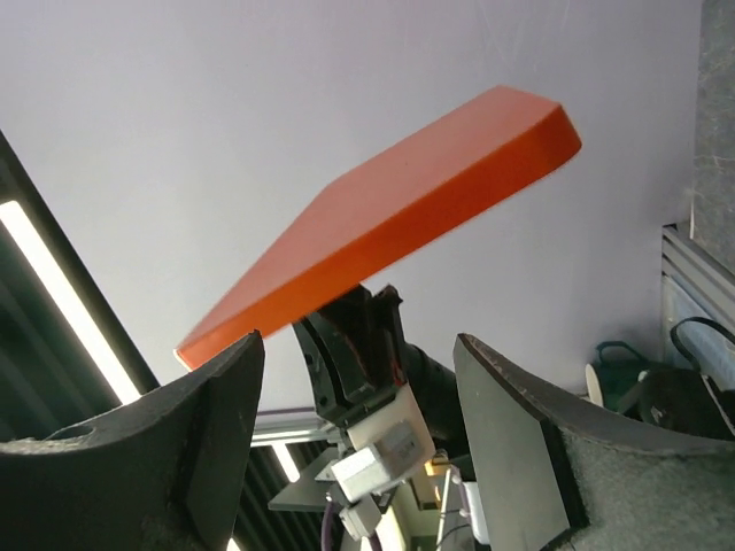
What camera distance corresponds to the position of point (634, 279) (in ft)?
2.215

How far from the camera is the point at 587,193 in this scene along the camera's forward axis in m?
0.621

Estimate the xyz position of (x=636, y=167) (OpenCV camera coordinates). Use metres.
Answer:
(0.363, -0.147, 0.595)

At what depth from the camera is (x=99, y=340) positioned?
6.571 feet

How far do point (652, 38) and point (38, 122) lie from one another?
0.837 meters

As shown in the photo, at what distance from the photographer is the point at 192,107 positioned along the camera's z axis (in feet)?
2.052

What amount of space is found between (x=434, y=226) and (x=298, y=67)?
50.0 cm

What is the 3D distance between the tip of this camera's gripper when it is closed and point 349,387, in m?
0.151

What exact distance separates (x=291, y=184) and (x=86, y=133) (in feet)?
1.029

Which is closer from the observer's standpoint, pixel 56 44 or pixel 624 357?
pixel 56 44

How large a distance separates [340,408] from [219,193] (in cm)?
48.8

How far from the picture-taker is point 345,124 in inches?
24.19

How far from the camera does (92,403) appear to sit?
1937 mm

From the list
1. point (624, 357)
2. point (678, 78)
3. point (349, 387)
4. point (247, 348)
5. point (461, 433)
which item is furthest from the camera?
point (624, 357)

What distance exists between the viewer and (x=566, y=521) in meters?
0.068

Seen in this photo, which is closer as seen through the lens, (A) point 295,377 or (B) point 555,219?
(B) point 555,219

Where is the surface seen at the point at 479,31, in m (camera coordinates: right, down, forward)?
(0.139, -0.299, 0.543)

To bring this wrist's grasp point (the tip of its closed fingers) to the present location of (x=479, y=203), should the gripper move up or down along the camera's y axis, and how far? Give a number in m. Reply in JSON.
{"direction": "up", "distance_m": 0.048}

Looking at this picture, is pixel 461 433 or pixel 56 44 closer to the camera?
pixel 461 433

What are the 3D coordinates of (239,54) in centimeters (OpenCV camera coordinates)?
(-16.6, -29.2, 58.6)

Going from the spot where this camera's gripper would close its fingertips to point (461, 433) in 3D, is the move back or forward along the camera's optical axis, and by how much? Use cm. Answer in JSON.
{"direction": "forward", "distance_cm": 22.5}

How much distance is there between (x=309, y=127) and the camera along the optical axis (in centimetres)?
62.2

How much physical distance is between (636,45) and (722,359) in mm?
387

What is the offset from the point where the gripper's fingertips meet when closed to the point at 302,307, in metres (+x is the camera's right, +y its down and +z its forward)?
(-0.025, -0.008, 0.040)

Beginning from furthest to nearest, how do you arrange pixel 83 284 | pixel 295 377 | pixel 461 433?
pixel 83 284
pixel 295 377
pixel 461 433

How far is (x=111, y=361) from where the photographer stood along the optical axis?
6.775 feet

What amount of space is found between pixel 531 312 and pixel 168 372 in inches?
27.19
